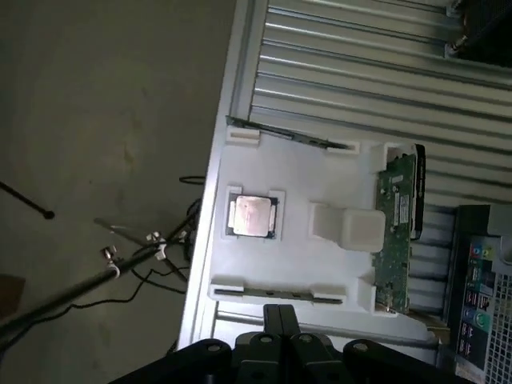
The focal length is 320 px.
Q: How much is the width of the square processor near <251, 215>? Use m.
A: I'd put it at 0.051 m.
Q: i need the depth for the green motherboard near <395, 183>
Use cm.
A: Somewhere near 30.7 cm.
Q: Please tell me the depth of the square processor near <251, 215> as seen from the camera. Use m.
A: I'd estimate 0.335 m.
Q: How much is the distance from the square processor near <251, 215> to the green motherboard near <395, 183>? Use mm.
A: About 148 mm, straight-line.
